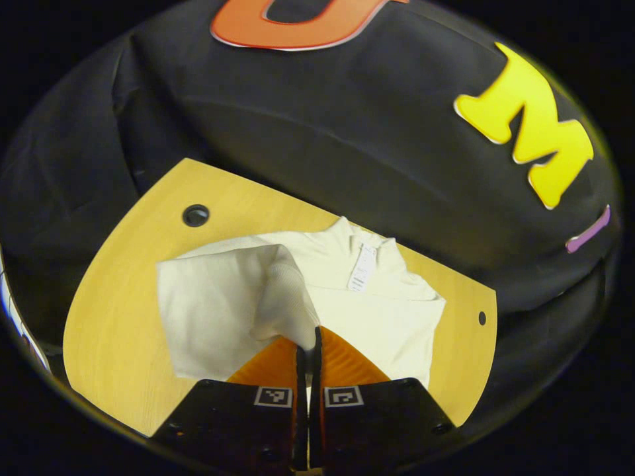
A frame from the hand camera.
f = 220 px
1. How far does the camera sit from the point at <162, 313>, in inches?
The depth is 9.0 inches.
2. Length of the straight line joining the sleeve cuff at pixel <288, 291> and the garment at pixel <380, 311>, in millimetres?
roughly 258 millimetres
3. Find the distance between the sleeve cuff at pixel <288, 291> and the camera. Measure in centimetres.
14.9 centimetres.
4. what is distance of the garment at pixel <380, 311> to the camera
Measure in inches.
Roughly 13.5 inches.
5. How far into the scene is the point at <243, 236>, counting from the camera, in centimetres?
Roughly 33.6 centimetres.
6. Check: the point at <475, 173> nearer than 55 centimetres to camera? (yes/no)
Yes
